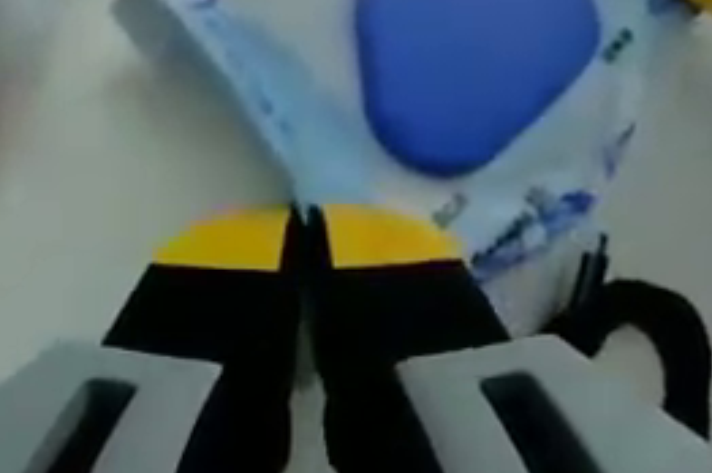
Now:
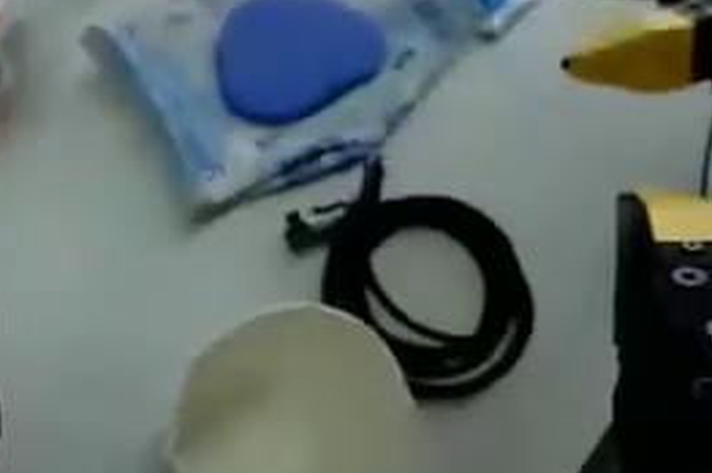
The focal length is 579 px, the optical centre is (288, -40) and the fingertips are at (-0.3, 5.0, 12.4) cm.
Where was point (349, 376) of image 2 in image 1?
out of view
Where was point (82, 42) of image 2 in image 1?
[117, 7]
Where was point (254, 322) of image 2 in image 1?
out of view
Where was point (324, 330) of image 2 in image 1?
out of view
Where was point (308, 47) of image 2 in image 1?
[509, 23]
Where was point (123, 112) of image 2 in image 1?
[188, 145]
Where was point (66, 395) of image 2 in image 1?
out of view
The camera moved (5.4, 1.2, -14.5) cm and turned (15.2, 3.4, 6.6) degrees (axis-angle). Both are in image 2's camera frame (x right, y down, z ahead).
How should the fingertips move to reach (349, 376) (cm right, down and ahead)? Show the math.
In image 1: out of view, so can't triangulate
Depth ≈ 13.2 cm
Right of the camera ≈ 1.7 cm
Down from the camera ≈ 11.7 cm
Offset = (right, down, depth) - fingertips = (1.7, 11.7, 13.2) - (-0.3, 5.0, 12.4) = (2.0, 6.7, 0.8) cm
Would the fingertips close on that exact spot? no
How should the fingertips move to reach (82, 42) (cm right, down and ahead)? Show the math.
In image 1: (117, 7)
Lens distortion: small
Corrected for the turn = (117, 7) rotated by (-15.2, -3.4, -6.6) degrees = (83, 195)
Shift in y = 195 - 42 = 153 px
Pixels from centre = 195 - (-40) = 235 px
Depth = (focal length × move down - pixels from centre × move ahead) / shift = (579 × 1.2 - 235 × (-14.5)) / 153 = (694.8 - (-3407.5)) / 153 = 4102.3 / 153 = 26.8 cm
Right of the camera ≈ -10.1 cm
Down from the camera ≈ 4.0 cm
Offset = (right, down, depth) - fingertips = (-10.1, 4.0, 26.8) - (-0.3, 5.0, 12.4) = (-9.8, -1.0, 14.4) cm
Would the fingertips close on that exact spot? no
